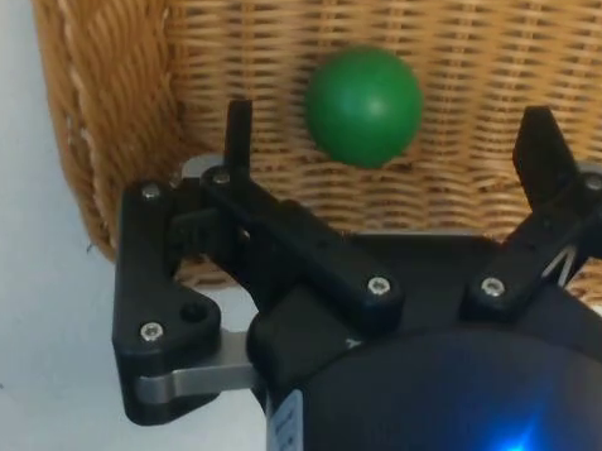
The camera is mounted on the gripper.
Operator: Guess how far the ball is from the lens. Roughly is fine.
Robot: 27 cm
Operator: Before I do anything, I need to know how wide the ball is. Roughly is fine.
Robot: 4 cm
